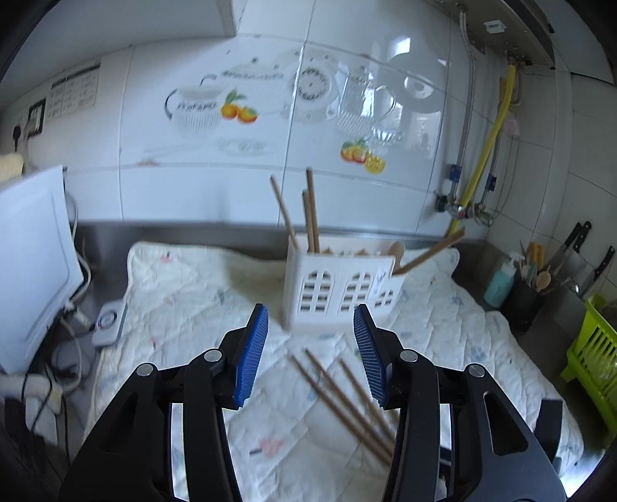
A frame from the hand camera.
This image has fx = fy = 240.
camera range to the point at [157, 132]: 320 millimetres
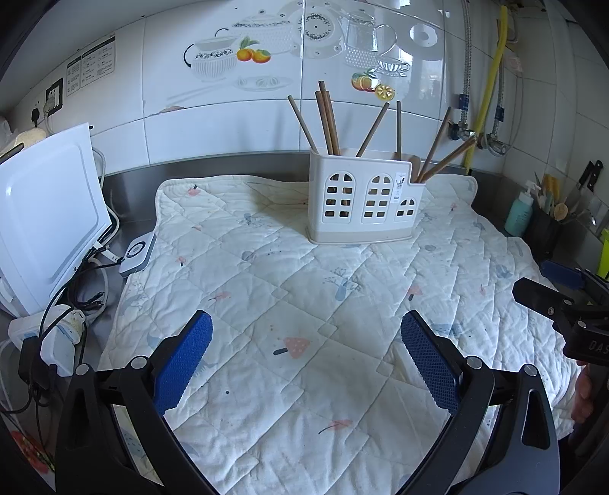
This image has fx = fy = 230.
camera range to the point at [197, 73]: 322 millimetres
